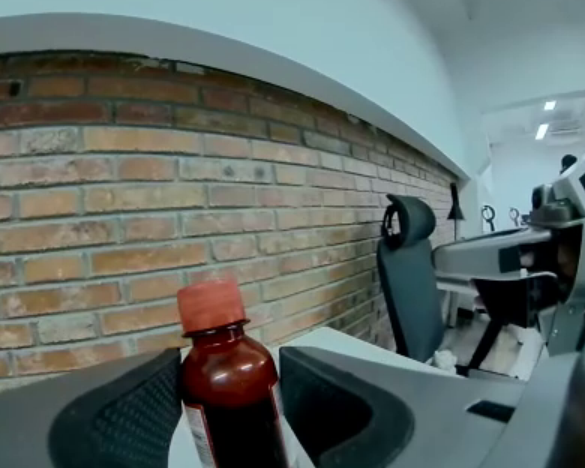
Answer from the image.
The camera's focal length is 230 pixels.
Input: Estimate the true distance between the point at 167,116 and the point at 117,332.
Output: Approximately 439 millimeters.
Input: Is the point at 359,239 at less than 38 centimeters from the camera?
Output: No.
